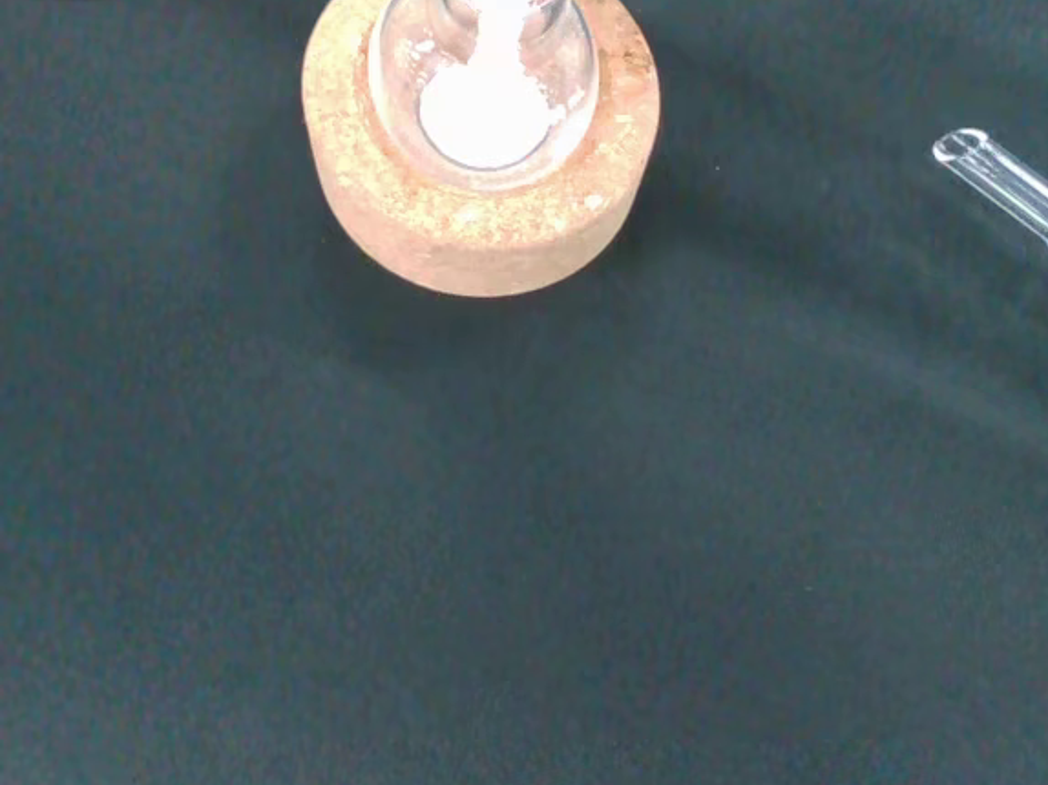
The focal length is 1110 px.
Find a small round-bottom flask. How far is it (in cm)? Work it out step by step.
Position in the image: (484, 77)
Opposite edges: (369, 56), (596, 56)
Span in pixels = 596 - 369 = 227 px
Physical span ≈ 4.8 cm
Distance = focal length × physical span / span in pixels = 1110 × 4.8 / 227 = 23.5 cm
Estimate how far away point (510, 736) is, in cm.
23.3
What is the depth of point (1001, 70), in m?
0.305
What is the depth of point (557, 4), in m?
0.216
